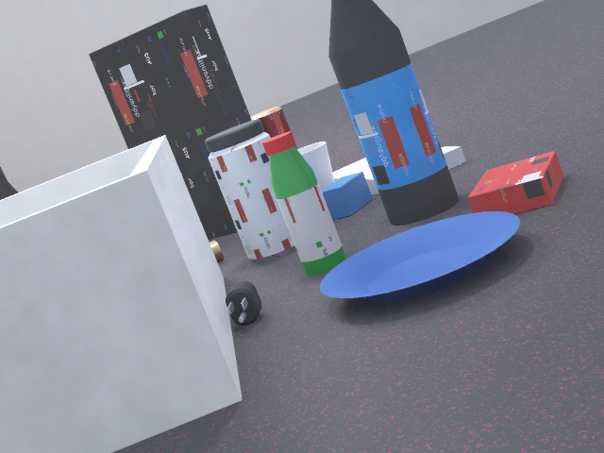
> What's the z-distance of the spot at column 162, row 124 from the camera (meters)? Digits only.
1.246
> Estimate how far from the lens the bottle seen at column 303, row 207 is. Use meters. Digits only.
0.853
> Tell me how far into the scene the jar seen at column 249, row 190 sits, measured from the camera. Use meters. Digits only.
0.986
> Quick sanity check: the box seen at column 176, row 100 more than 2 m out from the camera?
no
